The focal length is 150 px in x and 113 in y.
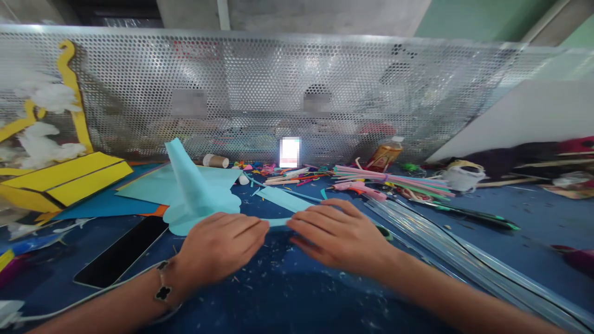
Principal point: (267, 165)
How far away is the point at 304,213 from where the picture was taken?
0.721 feet

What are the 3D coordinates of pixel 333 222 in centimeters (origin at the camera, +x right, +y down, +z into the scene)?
(8.8, 10.1, 19.4)

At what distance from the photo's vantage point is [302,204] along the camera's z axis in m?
0.395

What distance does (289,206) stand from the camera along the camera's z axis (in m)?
0.384

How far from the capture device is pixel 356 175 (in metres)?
0.482

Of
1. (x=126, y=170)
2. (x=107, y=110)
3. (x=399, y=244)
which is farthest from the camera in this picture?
(x=107, y=110)

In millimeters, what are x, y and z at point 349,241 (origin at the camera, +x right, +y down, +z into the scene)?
(100, 123, 178)

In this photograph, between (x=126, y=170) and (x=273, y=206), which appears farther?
(x=126, y=170)

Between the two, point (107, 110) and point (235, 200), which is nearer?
point (235, 200)

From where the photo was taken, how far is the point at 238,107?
1048mm

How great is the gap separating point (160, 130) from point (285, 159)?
889mm

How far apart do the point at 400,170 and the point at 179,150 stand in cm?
75.1

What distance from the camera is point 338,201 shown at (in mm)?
224

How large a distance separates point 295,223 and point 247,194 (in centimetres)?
23.7

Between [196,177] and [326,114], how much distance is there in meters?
0.957

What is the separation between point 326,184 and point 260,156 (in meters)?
0.320

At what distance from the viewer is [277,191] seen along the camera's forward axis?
436 millimetres

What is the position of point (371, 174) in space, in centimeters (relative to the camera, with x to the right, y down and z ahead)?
(33.8, 3.9, 47.4)

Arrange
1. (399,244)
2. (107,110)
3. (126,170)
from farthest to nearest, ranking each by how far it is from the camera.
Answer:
(107,110), (126,170), (399,244)

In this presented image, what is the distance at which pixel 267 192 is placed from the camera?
1.422ft

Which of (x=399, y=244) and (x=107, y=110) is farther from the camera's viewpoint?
(x=107, y=110)

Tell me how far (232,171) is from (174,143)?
0.282 meters

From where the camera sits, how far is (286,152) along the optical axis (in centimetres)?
54.0
